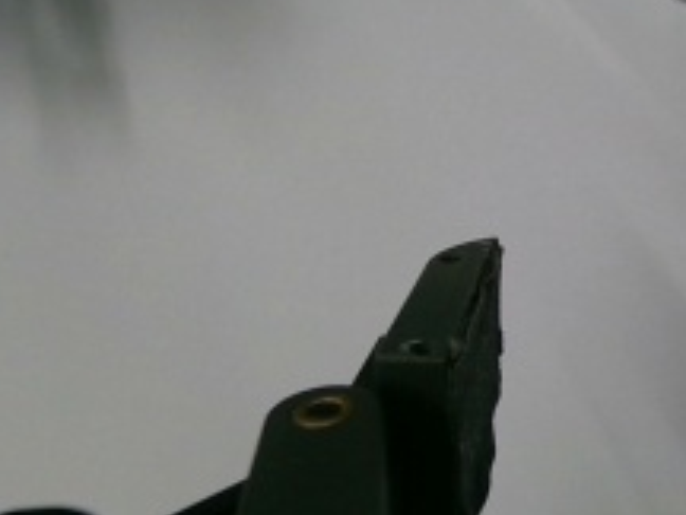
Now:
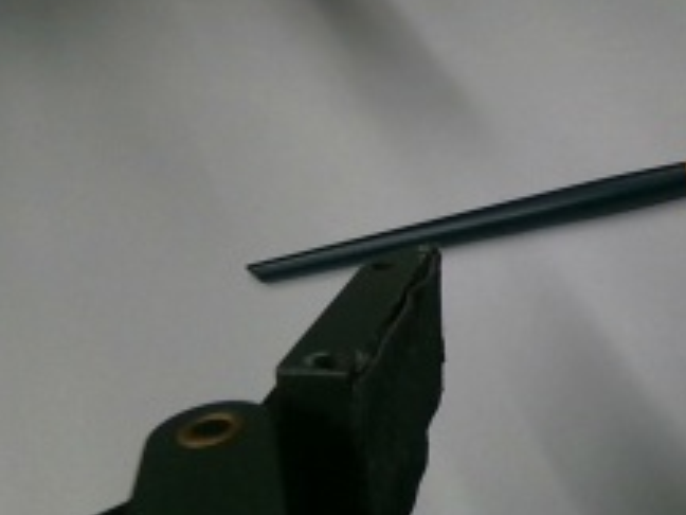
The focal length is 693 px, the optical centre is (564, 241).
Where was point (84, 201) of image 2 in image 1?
[40, 488]
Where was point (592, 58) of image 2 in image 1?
[543, 396]
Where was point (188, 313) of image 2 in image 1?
out of view
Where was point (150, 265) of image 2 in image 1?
out of view
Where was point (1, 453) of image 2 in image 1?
out of view
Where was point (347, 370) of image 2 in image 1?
on the gripper
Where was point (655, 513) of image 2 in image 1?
out of view
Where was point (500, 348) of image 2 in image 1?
out of view
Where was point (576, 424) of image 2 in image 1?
out of view
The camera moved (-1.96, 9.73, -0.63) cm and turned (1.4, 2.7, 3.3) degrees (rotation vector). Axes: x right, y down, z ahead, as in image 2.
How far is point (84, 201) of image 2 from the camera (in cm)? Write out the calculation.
In image 1: (40, 488)
Lens distortion: small
With the camera's turn undone = (40, 488) rotated by (-1.4, -2.7, -3.3) degrees = (-2, 549)
Parallax in y = 549 − 201 = 348 px
Pixels from centre = 549 − 241 = 308 px
Depth = (focal length × move down − pixels from centre × move ahead) ÷ parallax = (693 × 9.73 − 308 × (-0.63)) ÷ 348 = (6742.89 − (-194.04)) ÷ 348 = 6936.93 ÷ 348 = 19.9 cm
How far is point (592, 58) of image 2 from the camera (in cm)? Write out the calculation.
In image 1: (543, 396)
Lens distortion: small
With the camera's turn undone = (543, 396) rotated by (-1.4, -2.7, -3.3) degrees = (520, 416)
Parallax in y = 416 − 58 = 358 px
Pixels from centre = 416 − 241 = 175 px
Depth = (focal length × move down − pixels from centre × move ahead) ÷ parallax = (693 × 9.73 − 175 × (-0.63)) ÷ 358 = (6742.89 − (-110.25)) ÷ 358 = 6853.14 ÷ 358 = 19.1 cm
